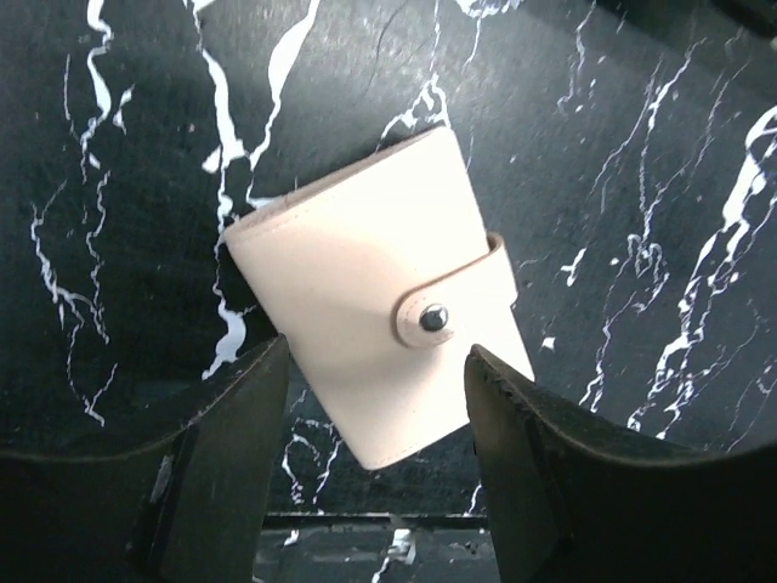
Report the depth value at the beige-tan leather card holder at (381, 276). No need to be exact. Roughly 14 cm.
